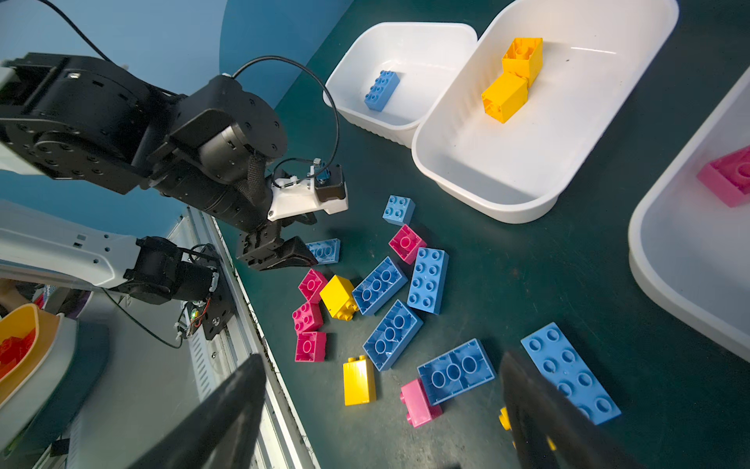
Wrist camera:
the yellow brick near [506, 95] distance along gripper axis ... 27.1 centimeters
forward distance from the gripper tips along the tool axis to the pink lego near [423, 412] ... 7.1 centimeters
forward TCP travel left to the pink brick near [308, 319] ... 18.8 centimeters
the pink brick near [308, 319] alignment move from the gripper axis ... Left by 8.6 centimeters / down by 17.9 centimeters
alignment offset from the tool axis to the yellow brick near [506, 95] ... Right by 15.5 centimeters / up by 6.7 centimeters
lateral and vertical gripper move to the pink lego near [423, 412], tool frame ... Right by 4.2 centimeters / down by 16.1 centimeters
